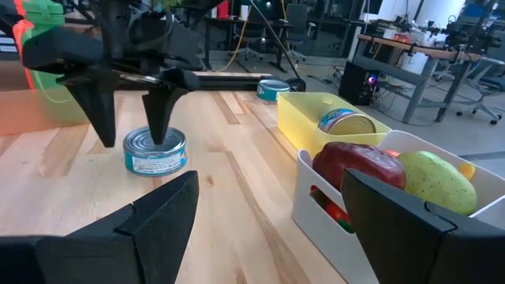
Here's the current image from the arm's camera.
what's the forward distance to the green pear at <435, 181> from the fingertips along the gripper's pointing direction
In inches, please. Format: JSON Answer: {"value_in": 4.0}
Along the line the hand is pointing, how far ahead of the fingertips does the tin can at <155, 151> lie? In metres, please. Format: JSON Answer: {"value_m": 0.210}
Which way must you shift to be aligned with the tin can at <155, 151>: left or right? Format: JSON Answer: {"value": "left"}
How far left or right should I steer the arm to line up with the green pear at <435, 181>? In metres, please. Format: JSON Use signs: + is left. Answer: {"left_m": -0.153}
